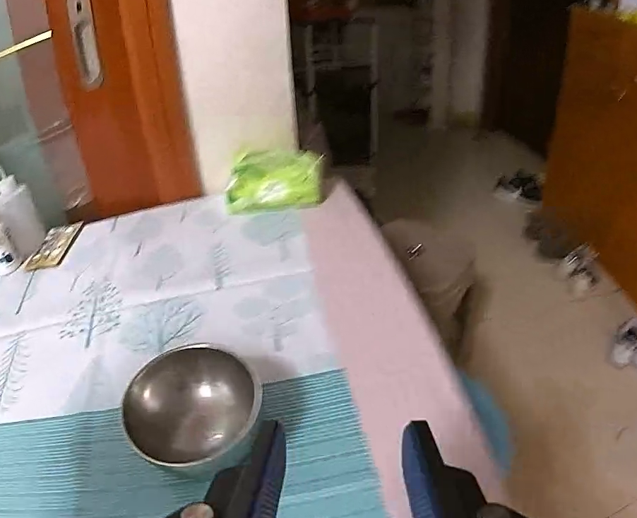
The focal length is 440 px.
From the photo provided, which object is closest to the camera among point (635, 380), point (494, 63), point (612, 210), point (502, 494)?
point (502, 494)

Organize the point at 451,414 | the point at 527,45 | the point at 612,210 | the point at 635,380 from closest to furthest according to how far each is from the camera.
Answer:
1. the point at 451,414
2. the point at 635,380
3. the point at 612,210
4. the point at 527,45

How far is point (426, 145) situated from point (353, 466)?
2.645 m

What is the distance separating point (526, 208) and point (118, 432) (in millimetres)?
2136

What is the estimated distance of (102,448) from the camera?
32.1cm

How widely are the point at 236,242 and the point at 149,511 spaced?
35.8 cm

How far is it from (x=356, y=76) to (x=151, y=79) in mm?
1845

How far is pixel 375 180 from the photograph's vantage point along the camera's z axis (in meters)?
2.296

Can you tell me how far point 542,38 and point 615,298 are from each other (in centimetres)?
171.5

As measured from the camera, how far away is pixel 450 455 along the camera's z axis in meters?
0.298

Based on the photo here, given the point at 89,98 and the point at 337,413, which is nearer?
the point at 337,413

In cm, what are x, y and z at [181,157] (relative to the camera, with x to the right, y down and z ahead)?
(-21.3, -16.3, 64.2)

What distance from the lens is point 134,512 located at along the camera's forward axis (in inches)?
10.73

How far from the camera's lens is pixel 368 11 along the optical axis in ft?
8.380

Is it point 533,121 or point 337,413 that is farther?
point 533,121

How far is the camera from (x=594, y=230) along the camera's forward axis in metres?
1.572

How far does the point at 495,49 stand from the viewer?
2587 mm

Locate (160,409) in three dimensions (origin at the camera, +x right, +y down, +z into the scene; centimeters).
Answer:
(-12.7, 11.5, 31.0)

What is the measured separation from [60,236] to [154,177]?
0.609 feet

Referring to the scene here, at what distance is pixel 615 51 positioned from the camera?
4.092 feet

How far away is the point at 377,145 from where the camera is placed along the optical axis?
2.690m

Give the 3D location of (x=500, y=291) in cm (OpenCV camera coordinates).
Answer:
(68.6, 11.0, 153.0)
